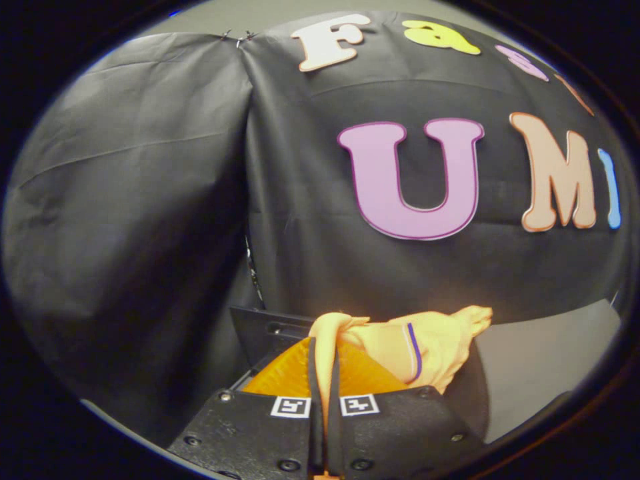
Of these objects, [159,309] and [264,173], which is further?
[264,173]

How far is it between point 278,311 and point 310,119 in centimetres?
55.6

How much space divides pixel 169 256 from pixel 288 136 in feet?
1.301

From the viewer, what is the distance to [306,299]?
0.553 meters

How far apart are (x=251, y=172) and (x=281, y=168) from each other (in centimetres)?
7.3

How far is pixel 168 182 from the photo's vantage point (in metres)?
0.313

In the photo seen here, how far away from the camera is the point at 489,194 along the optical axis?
0.327 m

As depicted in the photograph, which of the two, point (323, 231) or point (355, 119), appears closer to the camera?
point (355, 119)

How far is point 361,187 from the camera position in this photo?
449 mm

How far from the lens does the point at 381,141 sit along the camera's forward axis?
39.4cm

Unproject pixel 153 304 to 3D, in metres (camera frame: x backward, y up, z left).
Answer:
(-0.288, -0.126, 0.298)

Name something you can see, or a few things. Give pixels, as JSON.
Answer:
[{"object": "grey tabletop", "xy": [541, 360]}]

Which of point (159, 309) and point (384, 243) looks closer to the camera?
point (159, 309)

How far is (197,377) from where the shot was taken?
0.343m

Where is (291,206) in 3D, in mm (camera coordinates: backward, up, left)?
(-508, 92, 67)

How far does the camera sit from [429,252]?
42.4cm

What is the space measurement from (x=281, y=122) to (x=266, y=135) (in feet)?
0.172

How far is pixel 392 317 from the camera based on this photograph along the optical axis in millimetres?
492
